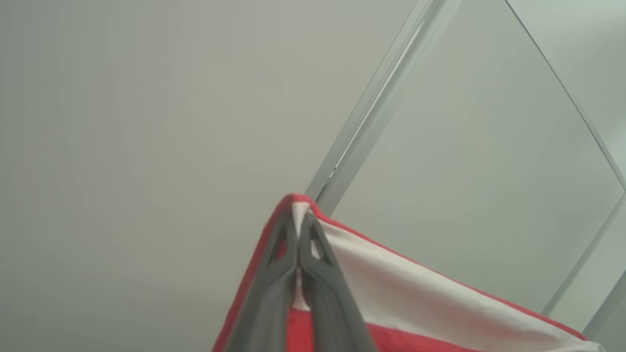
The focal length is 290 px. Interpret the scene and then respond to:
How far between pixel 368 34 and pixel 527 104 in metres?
0.462

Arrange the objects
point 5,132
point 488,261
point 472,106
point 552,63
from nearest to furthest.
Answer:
point 5,132 < point 472,106 < point 552,63 < point 488,261

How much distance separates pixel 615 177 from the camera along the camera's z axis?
91.0 cm

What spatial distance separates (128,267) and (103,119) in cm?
22.2

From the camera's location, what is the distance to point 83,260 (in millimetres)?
395

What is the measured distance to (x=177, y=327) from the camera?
48.3cm

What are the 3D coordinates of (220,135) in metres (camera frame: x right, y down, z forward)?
(-0.138, -0.060, 0.440)

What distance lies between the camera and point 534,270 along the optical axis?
0.869 m

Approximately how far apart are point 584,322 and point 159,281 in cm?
120.2

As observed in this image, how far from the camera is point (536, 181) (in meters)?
0.774

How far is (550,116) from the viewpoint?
73.9cm

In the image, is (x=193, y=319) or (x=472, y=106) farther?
(x=472, y=106)

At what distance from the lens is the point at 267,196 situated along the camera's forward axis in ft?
1.629

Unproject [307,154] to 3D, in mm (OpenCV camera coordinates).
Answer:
(-9, -36, 509)

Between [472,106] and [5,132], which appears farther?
[472,106]

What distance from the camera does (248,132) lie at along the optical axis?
1.500ft

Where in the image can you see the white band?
(426, 305)

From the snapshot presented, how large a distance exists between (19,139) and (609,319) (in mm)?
1494
